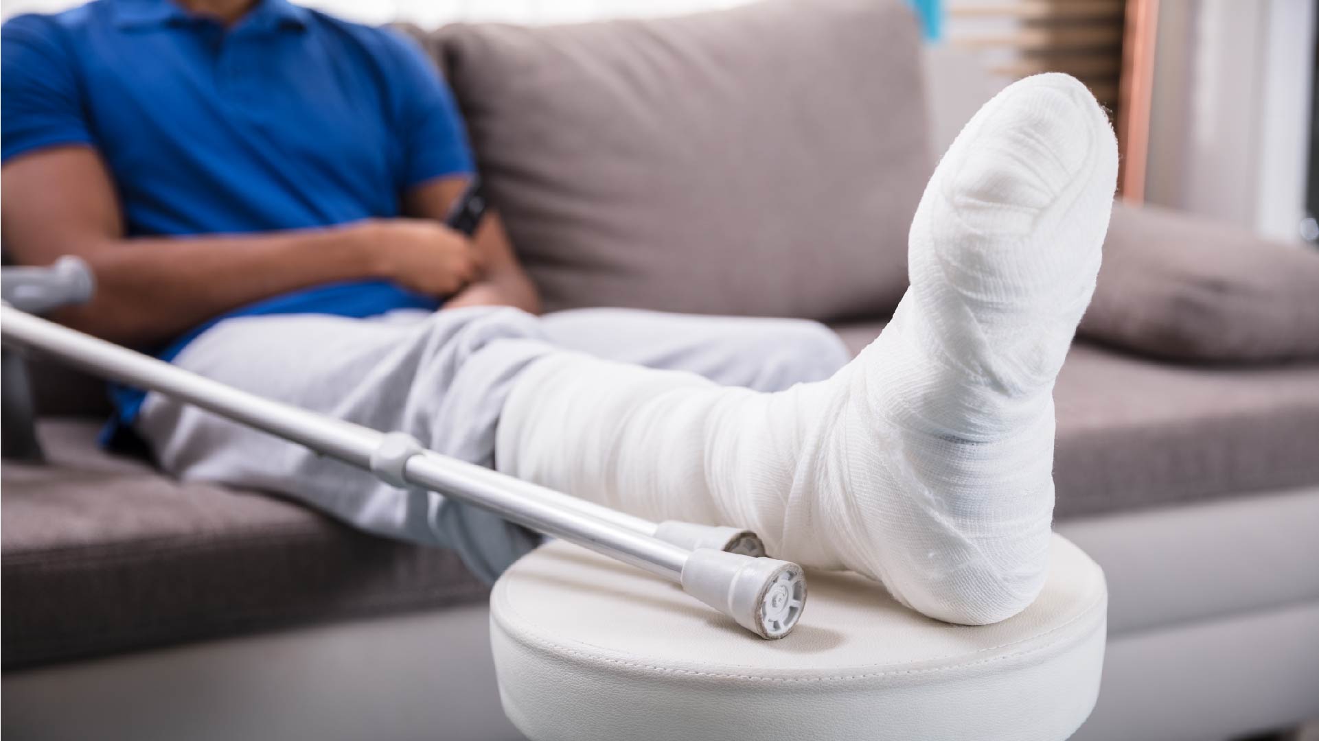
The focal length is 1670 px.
Seen from the camera, the white leg cast located at x=897, y=406 lies at a depth of 1018 mm.
The z-distance from the camera to the gray sweatpants located at x=437, y=397 is 1311 mm.
Between the white leg cast located at x=897, y=406 and the gray sweatpants located at x=437, y=397, the distance is 433 mm.
